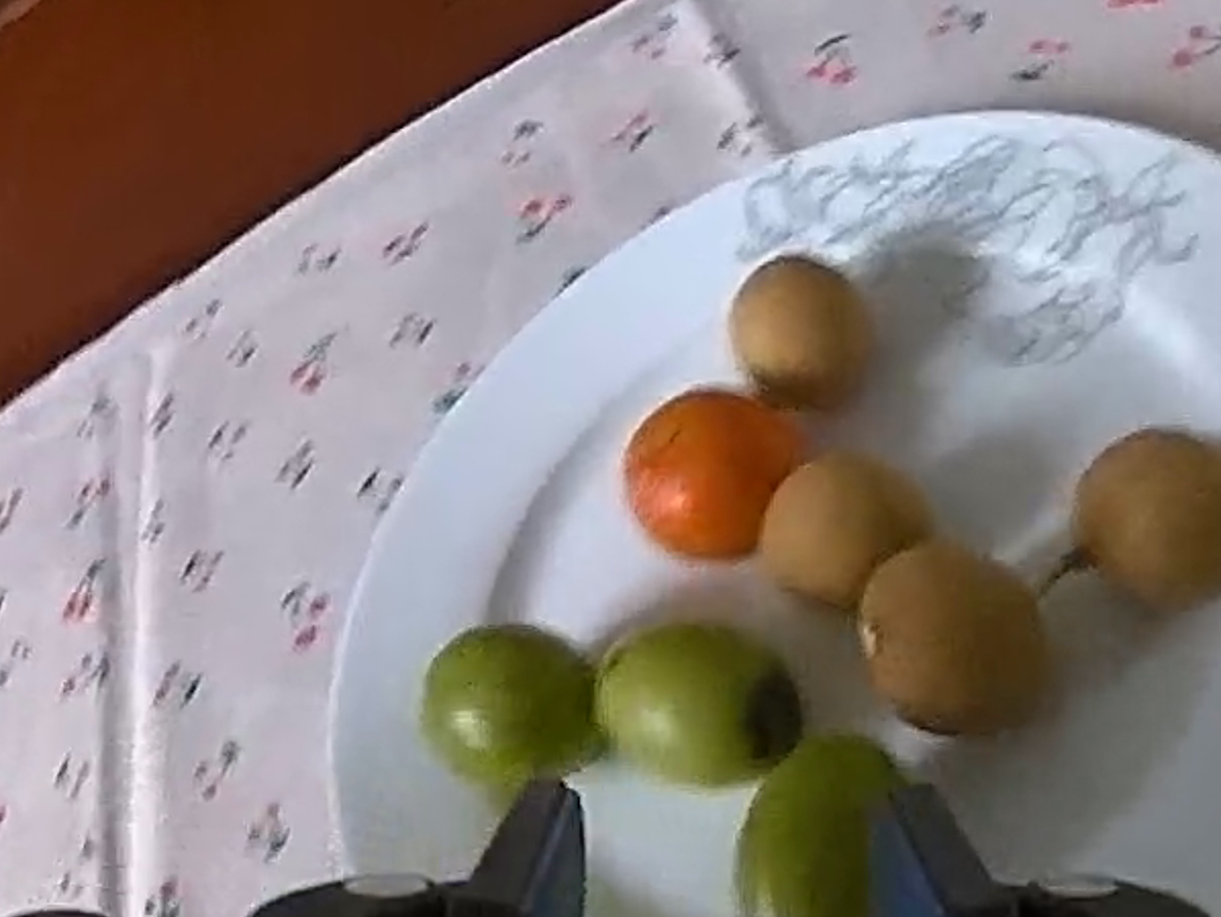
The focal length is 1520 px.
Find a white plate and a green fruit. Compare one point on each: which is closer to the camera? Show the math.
White plate: at (1066, 282), depth ≈ 27.4 cm
Green fruit: at (705, 707), depth ≈ 23.3 cm
Compare the depths: 23.3 < 27.4
Closer: green fruit
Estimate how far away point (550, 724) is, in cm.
24.9
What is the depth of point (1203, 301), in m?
0.252
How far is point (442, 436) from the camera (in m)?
0.317
